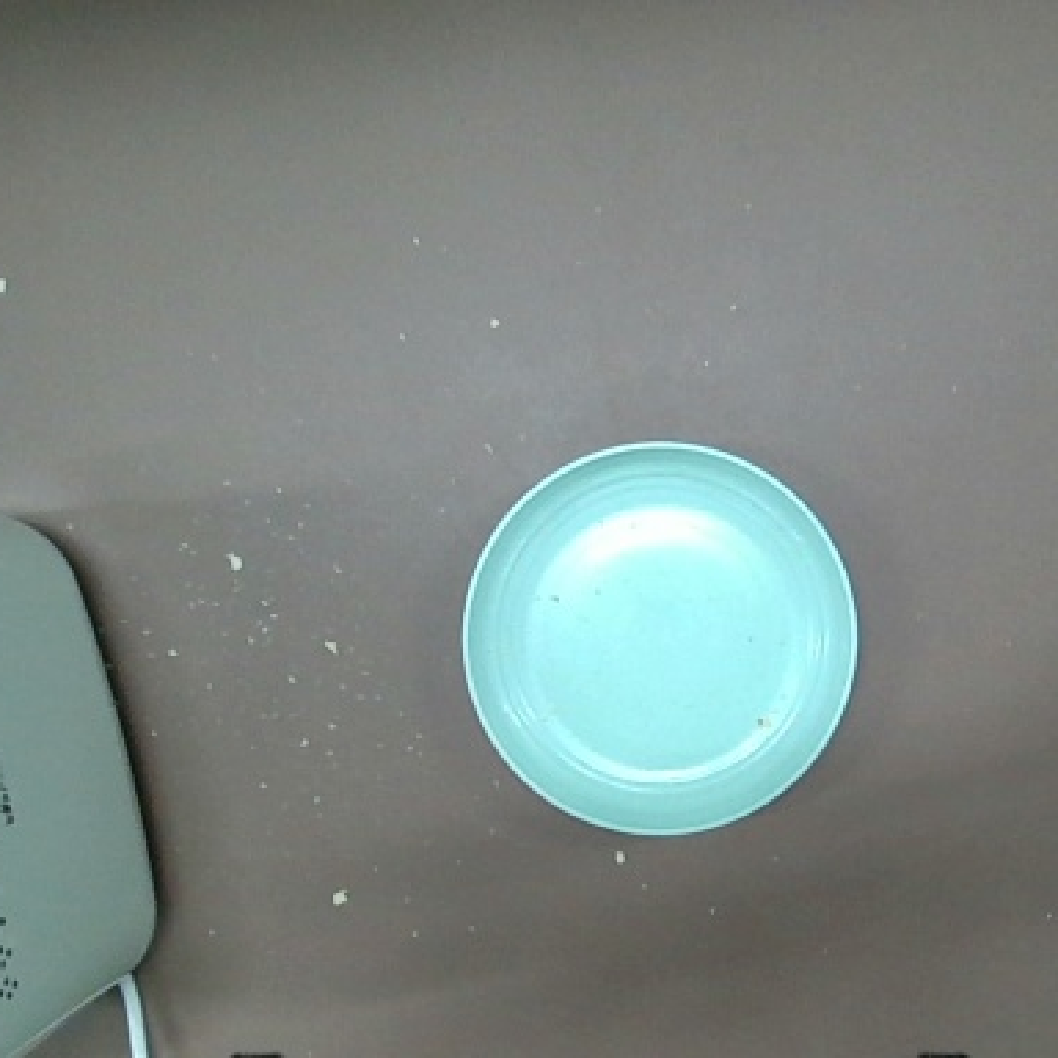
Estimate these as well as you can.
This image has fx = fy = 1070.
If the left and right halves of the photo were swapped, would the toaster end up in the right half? yes
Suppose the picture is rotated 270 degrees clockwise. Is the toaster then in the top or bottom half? bottom
